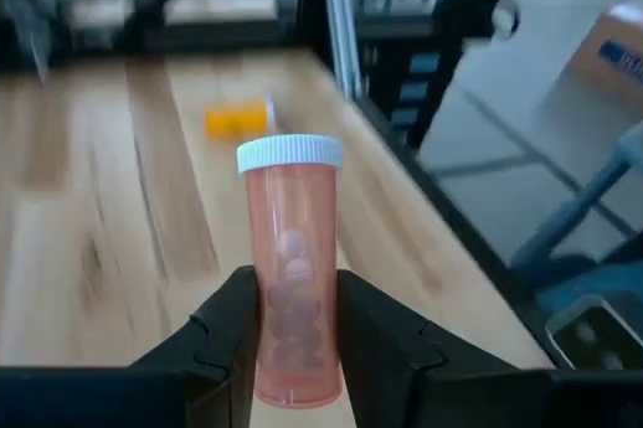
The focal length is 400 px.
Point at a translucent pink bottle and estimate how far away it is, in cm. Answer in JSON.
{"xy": [289, 164], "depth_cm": 9.4}
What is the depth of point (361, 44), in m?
0.519
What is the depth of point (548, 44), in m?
2.720
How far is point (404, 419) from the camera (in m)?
0.065
